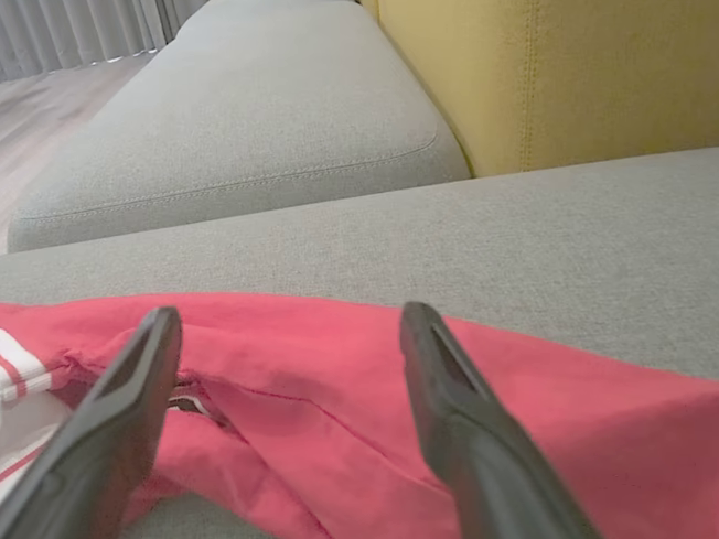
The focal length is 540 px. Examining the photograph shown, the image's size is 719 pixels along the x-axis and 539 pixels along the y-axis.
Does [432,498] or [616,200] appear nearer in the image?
[432,498]

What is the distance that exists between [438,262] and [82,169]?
0.507m

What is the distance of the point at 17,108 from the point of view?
8.649ft

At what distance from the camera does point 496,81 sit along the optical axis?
55.1 centimetres

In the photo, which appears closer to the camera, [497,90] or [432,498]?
[432,498]

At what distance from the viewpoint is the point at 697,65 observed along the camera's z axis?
49.9cm

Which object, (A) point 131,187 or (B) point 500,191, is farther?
(A) point 131,187

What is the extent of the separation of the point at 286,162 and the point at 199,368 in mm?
438

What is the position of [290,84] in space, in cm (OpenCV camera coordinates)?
(-9.8, -26.1, 76.4)

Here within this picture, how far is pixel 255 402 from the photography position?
0.182 m

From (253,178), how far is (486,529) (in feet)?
1.803

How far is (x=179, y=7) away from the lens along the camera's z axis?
3.359m

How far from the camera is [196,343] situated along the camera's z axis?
189 mm

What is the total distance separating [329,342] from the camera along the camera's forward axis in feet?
0.595

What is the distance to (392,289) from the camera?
0.301 meters

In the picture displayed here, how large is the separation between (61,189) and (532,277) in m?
0.550

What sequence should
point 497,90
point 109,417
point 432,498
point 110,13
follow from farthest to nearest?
point 110,13 > point 497,90 > point 432,498 > point 109,417

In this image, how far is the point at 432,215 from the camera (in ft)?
1.244

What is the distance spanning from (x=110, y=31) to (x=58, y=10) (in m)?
0.346

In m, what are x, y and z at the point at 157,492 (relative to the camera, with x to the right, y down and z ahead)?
(-0.075, 0.083, 0.191)

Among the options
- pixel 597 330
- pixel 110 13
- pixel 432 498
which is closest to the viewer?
pixel 432 498

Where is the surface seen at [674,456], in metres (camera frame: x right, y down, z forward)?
(0.083, 0.050, 0.153)

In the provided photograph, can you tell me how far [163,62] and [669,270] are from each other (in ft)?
3.462
